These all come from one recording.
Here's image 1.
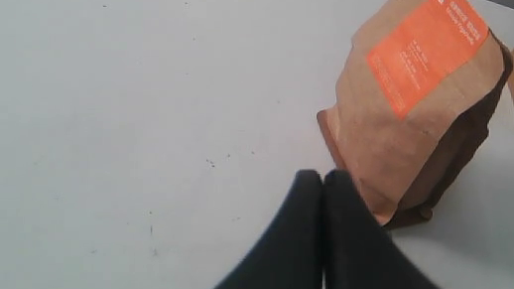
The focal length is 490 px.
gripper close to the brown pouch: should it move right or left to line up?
right
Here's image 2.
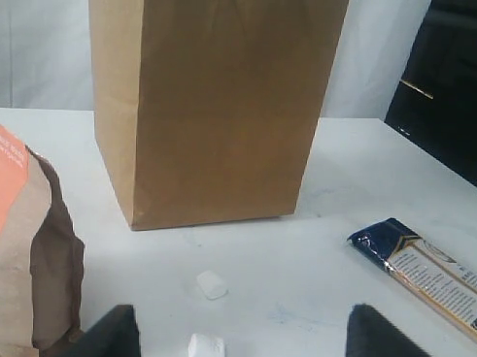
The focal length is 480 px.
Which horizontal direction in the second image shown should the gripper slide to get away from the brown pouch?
right
